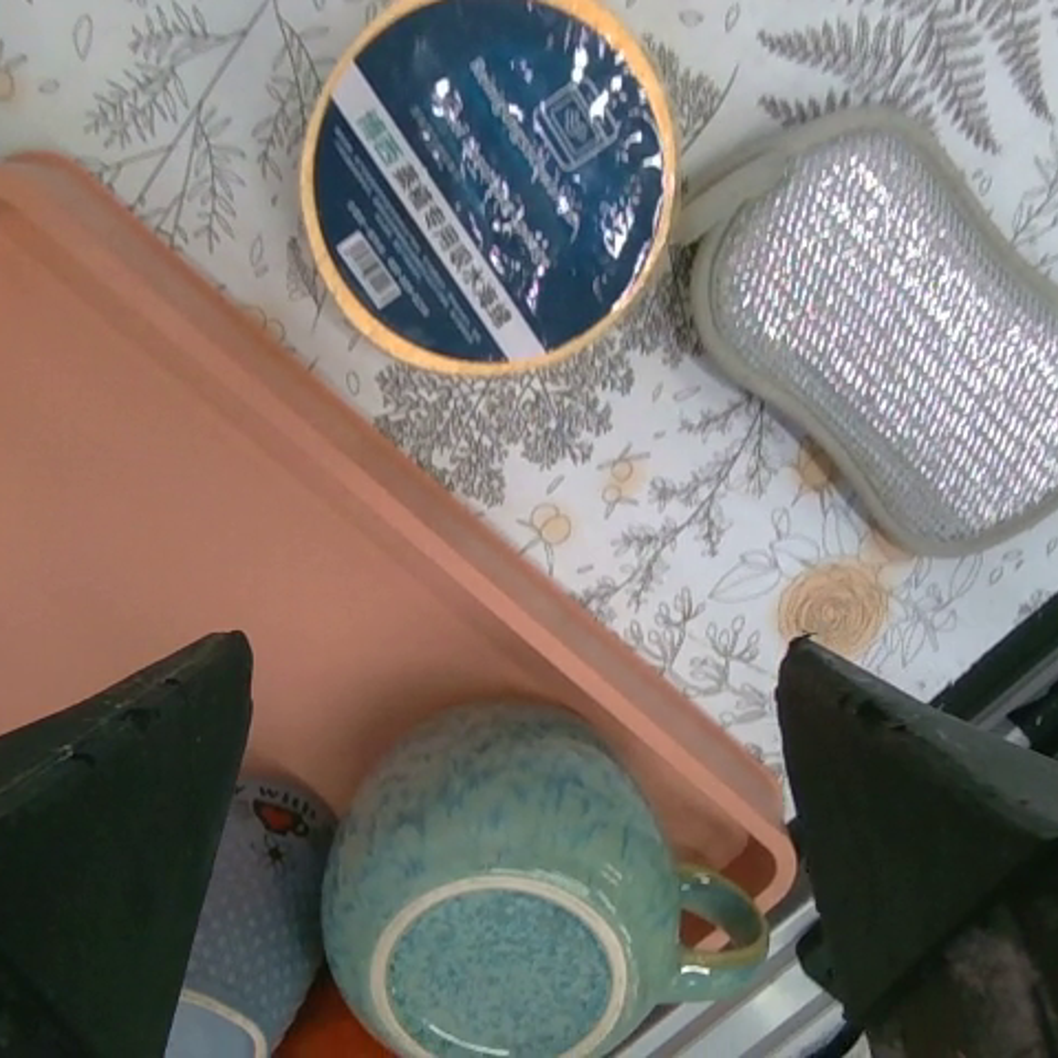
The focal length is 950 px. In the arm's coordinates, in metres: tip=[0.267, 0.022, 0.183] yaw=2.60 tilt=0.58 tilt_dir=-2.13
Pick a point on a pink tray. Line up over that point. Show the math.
Pink tray: pixel (60, 483)
Going straight down, the gripper lands at: (511, 444)
Offset right in the picture ≈ -0.145 m
Offset up in the picture ≈ -0.009 m
Picture right, in the arm's axes = (cos(yaw), sin(yaw)) = (cos(2.60), sin(2.60)) = (-0.857, 0.516)
Picture up, in the arm's axes = (-sin(yaw), cos(yaw)) = (-0.516, -0.857)
Move = offset right * picture right + offset up * picture up = -0.145 * (-0.857, 0.516) + (-0.009) * (-0.516, -0.857) = (0.129, -0.067) m
New position = tip + move = (0.267, 0.022) + (0.129, -0.067) = (0.396, -0.045) m
Length of the move = sqrt(0.129^2 + (-0.067)^2) = 0.145 m
Already lined up (within 0.02 m)? 0.145 >= 0.02, so no
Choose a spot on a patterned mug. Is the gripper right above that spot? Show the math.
Patterned mug: pixel (508, 891)
Going straight down, the gripper lands at: (511, 444)
Offset right in the picture ≈ -0.001 m
Offset up in the picture ≈ -0.101 m
Picture right, in the arm's axes = (cos(yaw), sin(yaw)) = (cos(2.60), sin(2.60)) = (-0.857, 0.516)
Picture up, in the arm's axes = (-sin(yaw), cos(yaw)) = (-0.516, -0.857)
Move = offset right * picture right + offset up * picture up = -0.001 * (-0.857, 0.516) + (-0.101) * (-0.516, -0.857) = (0.053, 0.086) m
New position = tip + move = (0.267, 0.022) + (0.053, 0.086) = (0.320, 0.108) m
Length of the move = sqrt(0.053^2 + 0.086^2) = 0.101 m
Lined up (within 0.02 m)? 0.101 >= 0.02, so no
